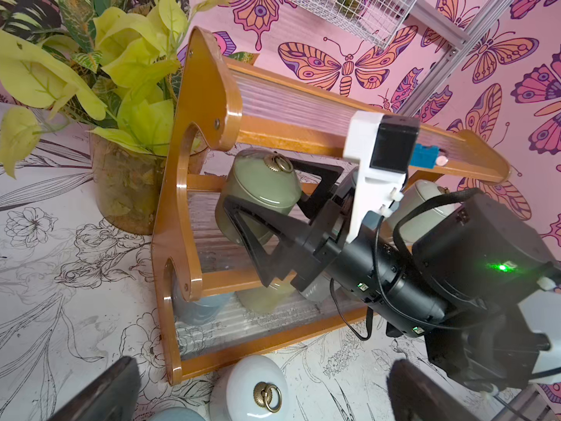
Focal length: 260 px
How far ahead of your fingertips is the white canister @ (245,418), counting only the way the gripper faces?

86 millimeters

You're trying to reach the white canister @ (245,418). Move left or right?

Left

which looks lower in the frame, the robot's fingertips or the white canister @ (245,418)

The white canister @ (245,418)

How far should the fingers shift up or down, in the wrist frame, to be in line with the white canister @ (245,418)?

189 millimeters down

